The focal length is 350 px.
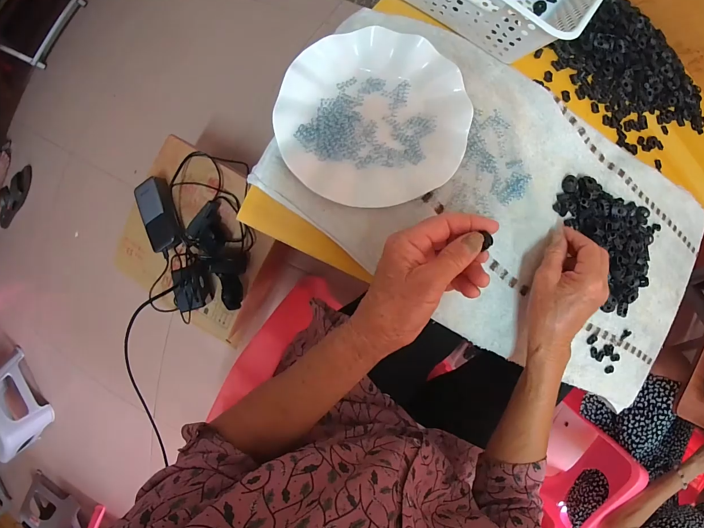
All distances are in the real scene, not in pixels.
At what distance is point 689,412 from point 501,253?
0.501 meters

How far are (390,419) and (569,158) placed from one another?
38.6cm

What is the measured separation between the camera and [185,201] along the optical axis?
0.597 metres

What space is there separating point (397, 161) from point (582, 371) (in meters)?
0.347

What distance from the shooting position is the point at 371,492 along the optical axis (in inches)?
8.90

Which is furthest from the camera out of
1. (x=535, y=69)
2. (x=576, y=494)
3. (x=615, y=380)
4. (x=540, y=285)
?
(x=576, y=494)

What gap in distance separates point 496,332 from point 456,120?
23.1 centimetres

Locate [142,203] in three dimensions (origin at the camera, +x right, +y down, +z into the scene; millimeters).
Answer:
(-389, -117, 545)

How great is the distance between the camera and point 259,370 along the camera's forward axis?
380 millimetres

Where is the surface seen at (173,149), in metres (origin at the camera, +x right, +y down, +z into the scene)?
(-0.362, -0.227, 0.597)

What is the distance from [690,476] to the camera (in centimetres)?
33.7

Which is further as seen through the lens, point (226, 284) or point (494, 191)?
point (226, 284)

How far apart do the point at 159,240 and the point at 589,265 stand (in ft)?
2.076

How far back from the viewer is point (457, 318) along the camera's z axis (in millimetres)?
351

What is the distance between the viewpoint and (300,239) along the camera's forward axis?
33.7cm

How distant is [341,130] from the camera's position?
1.040 feet

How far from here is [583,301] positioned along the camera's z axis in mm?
266

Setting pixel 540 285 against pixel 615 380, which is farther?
pixel 615 380

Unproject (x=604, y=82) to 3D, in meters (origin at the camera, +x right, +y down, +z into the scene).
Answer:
(0.308, -0.259, 0.325)

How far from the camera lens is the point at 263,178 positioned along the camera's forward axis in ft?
1.081

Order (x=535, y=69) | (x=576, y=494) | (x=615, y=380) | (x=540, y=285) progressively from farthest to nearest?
1. (x=576, y=494)
2. (x=615, y=380)
3. (x=535, y=69)
4. (x=540, y=285)

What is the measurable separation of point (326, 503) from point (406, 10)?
0.468 meters
